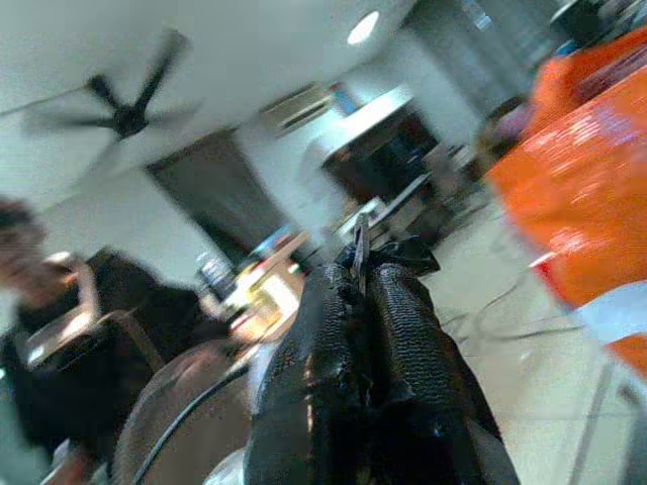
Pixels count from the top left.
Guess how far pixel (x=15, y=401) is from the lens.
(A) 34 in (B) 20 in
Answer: A
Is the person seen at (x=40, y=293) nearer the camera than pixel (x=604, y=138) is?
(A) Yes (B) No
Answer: B
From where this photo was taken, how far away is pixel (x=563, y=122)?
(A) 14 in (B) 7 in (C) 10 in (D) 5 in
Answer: C
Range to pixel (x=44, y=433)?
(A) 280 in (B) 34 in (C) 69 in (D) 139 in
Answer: B
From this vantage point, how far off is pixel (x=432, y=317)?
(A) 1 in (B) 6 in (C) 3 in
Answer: C
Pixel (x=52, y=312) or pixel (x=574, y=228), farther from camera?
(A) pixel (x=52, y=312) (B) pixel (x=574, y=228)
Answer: A
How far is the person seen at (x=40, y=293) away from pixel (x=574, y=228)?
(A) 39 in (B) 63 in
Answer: A
